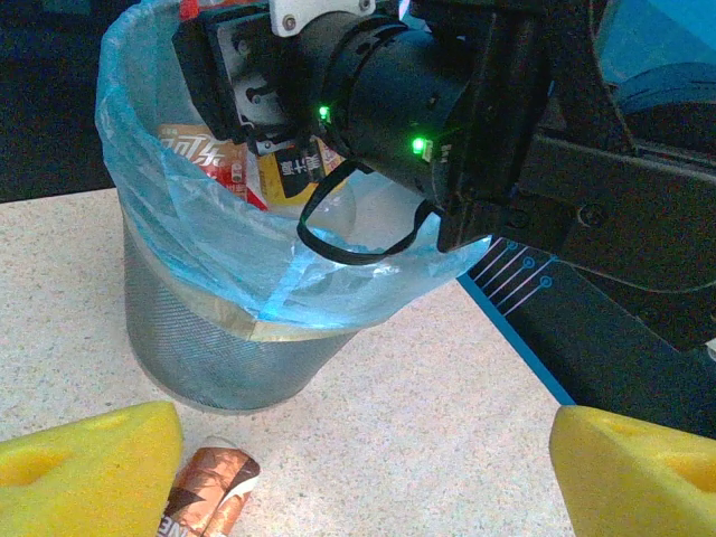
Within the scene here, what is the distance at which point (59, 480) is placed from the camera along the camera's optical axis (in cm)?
6.0

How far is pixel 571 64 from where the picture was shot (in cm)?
10.5

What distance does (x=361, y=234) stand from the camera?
28.5cm

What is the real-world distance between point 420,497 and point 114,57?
0.46 meters

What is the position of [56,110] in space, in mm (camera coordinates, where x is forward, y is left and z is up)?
(414, 290, 152)

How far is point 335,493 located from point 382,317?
23.9cm

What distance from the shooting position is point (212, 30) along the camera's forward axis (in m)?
0.18

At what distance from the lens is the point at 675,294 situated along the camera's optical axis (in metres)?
0.12

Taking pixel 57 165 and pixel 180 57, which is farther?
pixel 57 165

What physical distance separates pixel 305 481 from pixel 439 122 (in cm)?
38.2

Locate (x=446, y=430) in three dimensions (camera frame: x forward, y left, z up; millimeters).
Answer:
(514, -105, -192)

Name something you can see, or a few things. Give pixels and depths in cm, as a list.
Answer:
- table (448,392): 54.9 cm

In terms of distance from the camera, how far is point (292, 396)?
45.0 cm

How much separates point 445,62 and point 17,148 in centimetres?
46.1

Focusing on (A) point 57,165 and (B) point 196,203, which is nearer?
(B) point 196,203

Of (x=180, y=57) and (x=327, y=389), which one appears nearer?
(x=180, y=57)

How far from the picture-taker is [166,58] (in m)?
0.28

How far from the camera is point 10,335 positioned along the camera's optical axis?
1.258 feet
